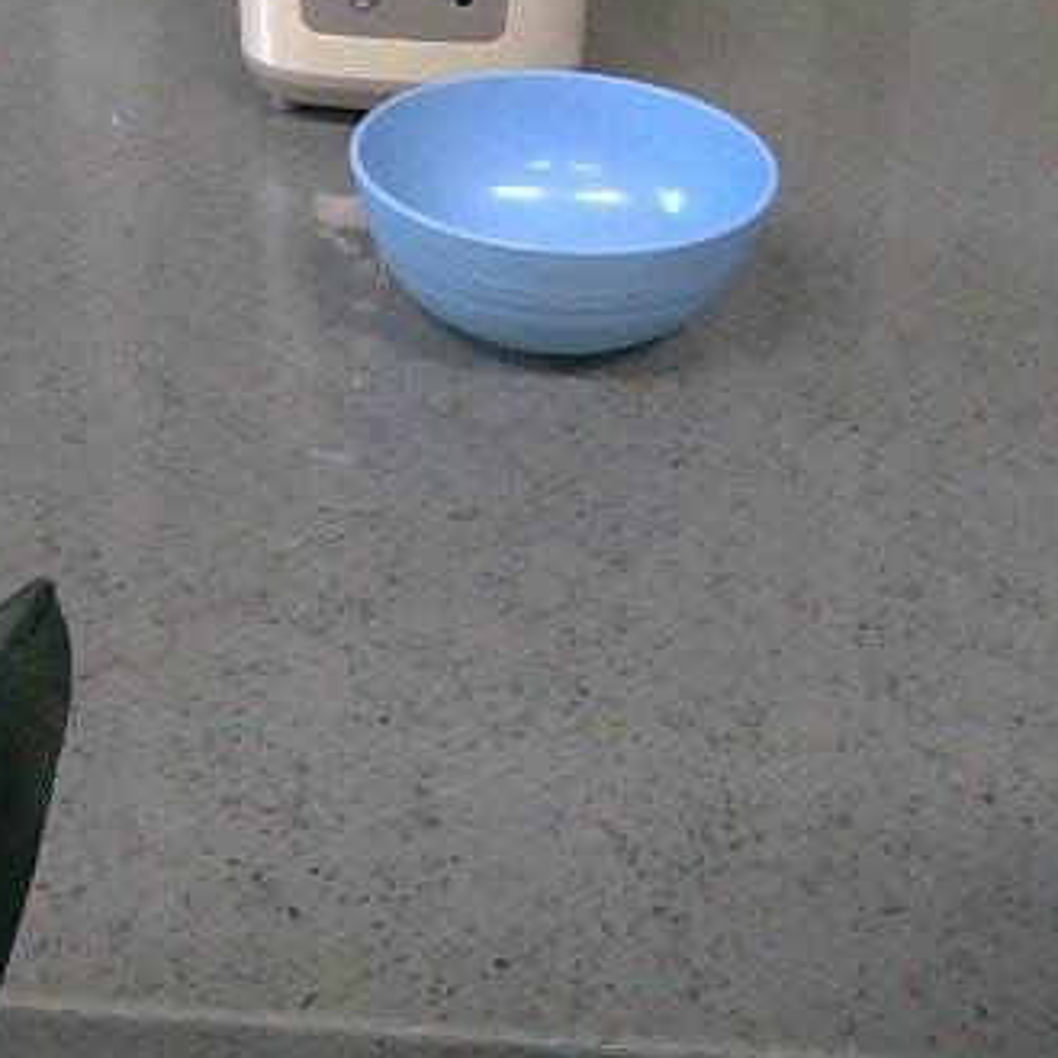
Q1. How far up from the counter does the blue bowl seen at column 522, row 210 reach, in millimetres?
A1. 56 mm

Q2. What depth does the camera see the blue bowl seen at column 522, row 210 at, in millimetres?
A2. 465 mm

